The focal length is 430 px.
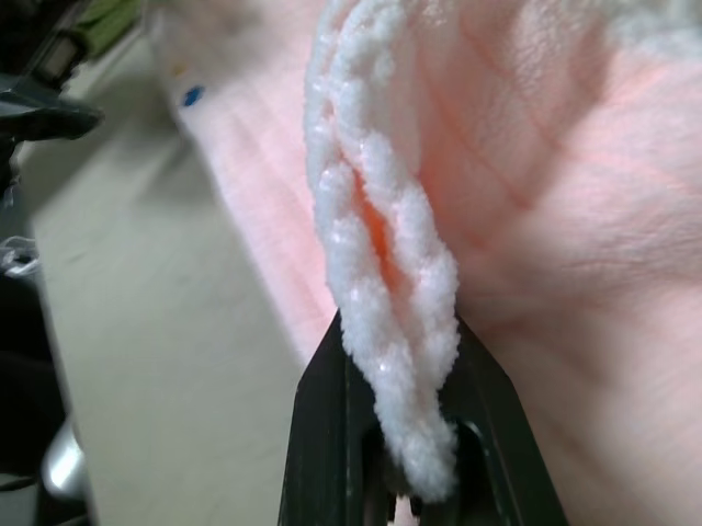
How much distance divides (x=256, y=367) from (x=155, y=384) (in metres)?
0.05

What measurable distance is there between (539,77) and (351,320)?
67 mm

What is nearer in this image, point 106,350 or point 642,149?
point 642,149

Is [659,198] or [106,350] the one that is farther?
[106,350]

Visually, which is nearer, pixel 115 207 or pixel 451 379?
pixel 451 379

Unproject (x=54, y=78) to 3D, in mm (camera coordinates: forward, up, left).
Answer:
(200, 86, 136)

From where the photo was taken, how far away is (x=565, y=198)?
0.08m

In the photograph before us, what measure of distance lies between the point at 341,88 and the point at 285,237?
6.0 centimetres

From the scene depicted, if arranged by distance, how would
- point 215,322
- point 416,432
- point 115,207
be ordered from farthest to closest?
1. point 115,207
2. point 215,322
3. point 416,432

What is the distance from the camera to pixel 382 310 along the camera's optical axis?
0.205 ft

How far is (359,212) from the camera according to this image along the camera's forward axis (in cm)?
6.6

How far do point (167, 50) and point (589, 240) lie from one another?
22.2cm

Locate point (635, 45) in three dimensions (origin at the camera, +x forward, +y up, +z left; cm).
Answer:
(8.5, 4.3, -5.7)

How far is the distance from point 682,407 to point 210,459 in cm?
12.3

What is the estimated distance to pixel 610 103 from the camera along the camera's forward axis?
0.09m

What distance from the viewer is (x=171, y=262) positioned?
17.9 centimetres

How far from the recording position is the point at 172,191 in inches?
7.75

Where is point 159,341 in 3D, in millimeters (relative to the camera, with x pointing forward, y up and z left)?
(166, -31, 72)

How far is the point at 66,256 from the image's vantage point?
0.22 meters

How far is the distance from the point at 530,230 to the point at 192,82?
178 millimetres

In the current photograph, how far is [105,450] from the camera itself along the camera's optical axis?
159 millimetres

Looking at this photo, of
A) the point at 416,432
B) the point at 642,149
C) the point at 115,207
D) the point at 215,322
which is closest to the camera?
the point at 416,432

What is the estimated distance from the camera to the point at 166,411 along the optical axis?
0.15m
